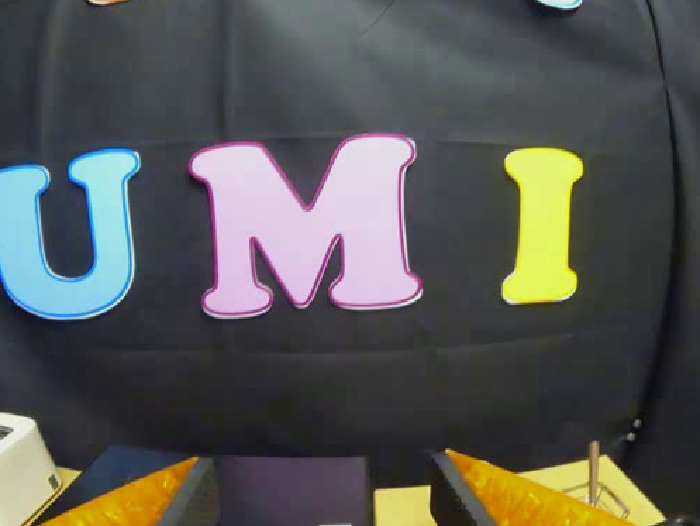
Input: Range to the point at (654, 356)?
Output: 33 inches
Input: How far is the point at (140, 277) from me, looking through this camera?
Output: 28 inches
Input: Estimate the distance from the camera to the point at (538, 76).
Output: 30 inches
